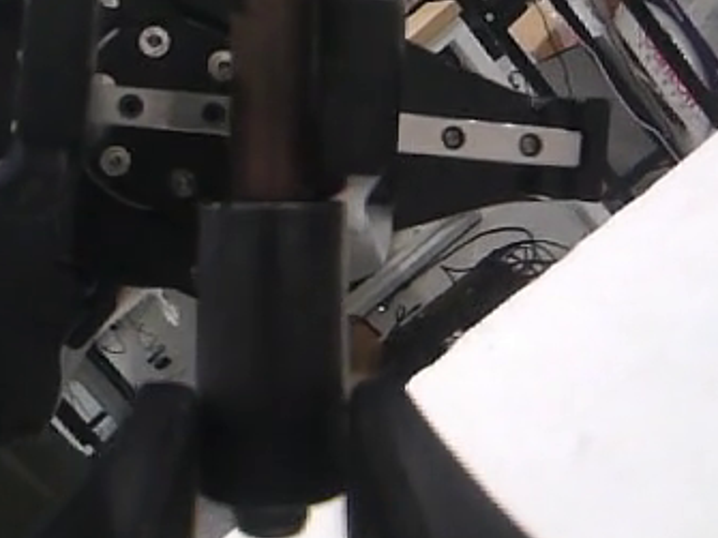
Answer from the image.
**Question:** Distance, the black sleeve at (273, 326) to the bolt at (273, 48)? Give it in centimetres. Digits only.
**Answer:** 2.9

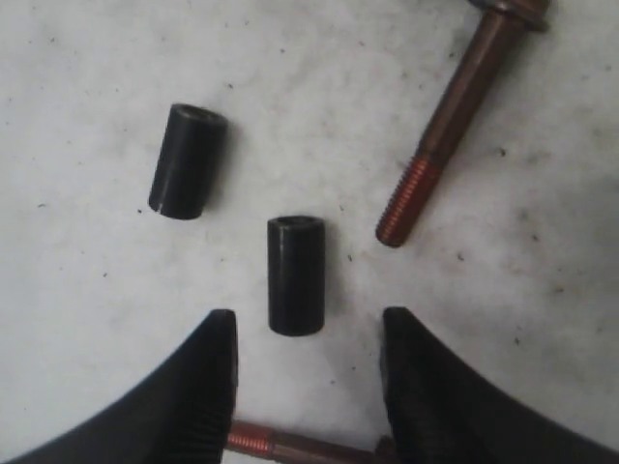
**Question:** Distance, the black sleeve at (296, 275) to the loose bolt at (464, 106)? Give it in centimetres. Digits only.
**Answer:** 6.5

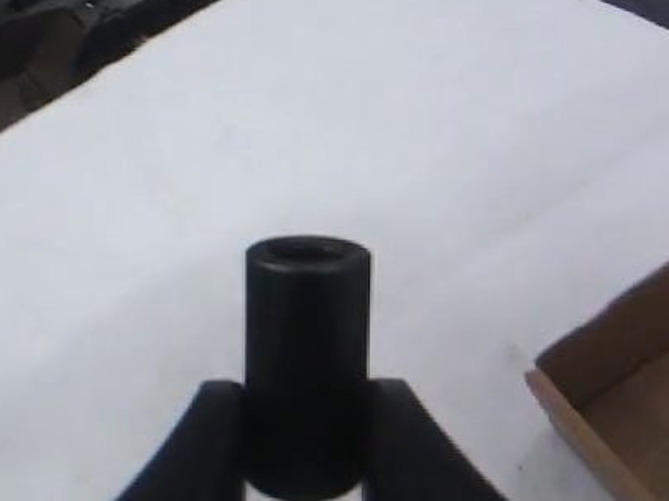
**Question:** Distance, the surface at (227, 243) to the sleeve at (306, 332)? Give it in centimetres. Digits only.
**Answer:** 37.2

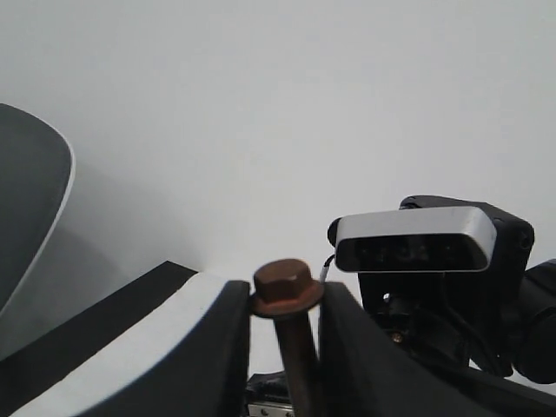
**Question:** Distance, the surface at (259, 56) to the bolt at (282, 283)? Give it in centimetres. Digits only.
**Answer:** 58.2

